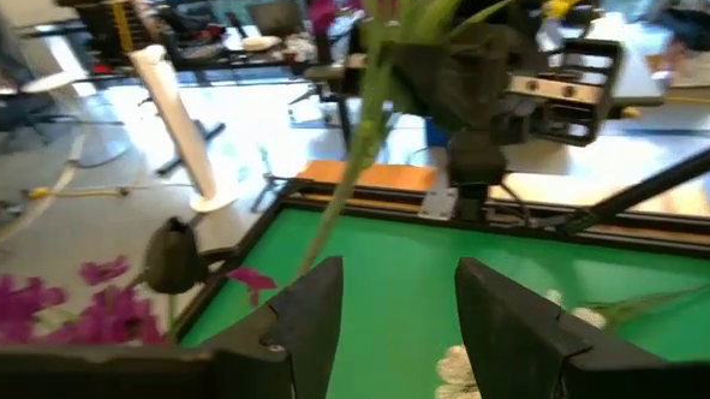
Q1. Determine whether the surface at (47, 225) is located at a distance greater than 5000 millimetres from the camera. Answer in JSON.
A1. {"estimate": false}

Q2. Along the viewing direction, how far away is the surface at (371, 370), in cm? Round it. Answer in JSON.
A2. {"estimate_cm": 49}

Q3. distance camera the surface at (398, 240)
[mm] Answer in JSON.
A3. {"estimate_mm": 670}

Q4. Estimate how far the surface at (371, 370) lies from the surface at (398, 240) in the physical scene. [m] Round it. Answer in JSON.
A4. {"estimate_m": 0.24}

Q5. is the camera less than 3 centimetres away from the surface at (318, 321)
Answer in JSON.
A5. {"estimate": false}

